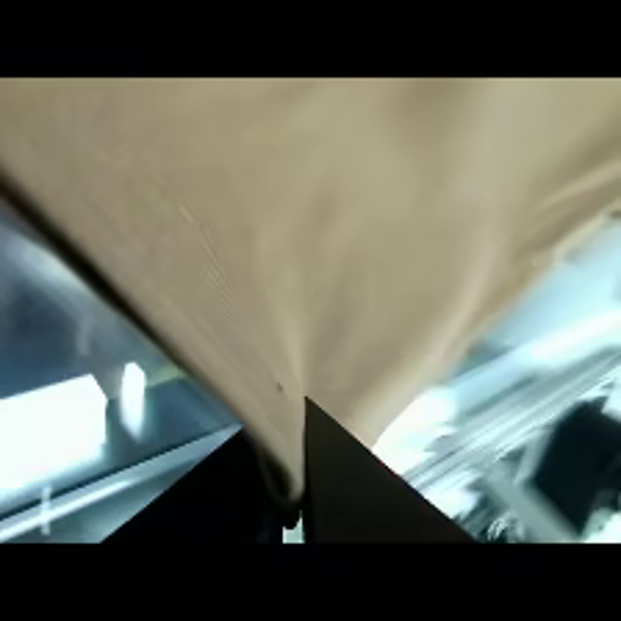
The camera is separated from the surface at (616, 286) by 68.3cm.
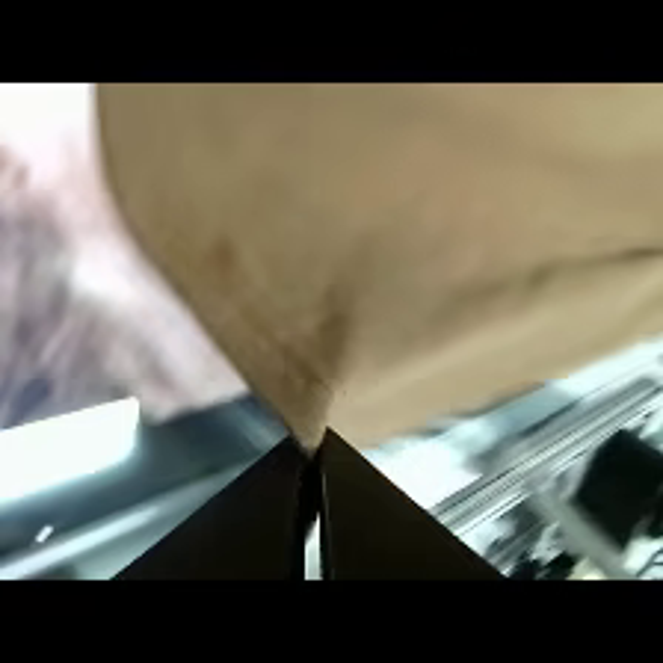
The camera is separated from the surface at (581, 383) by 65.0cm.
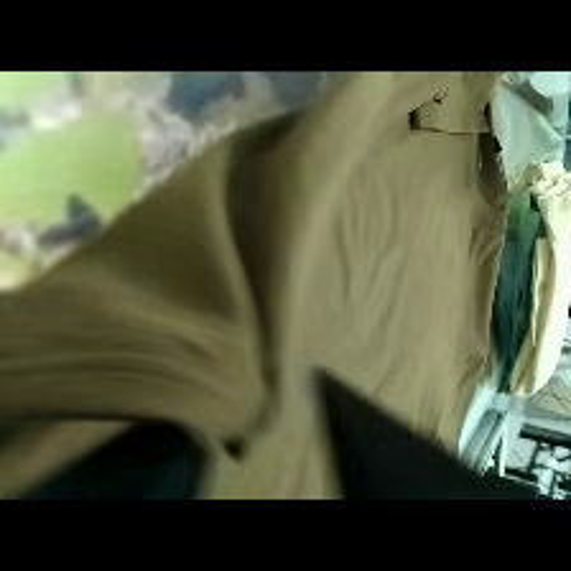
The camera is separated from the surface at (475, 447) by 85.4cm.
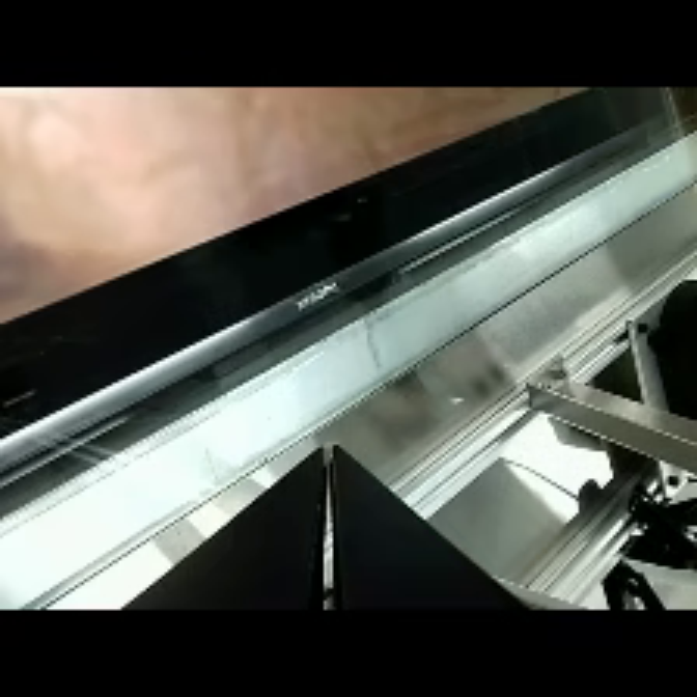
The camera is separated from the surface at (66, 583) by 30.6cm.
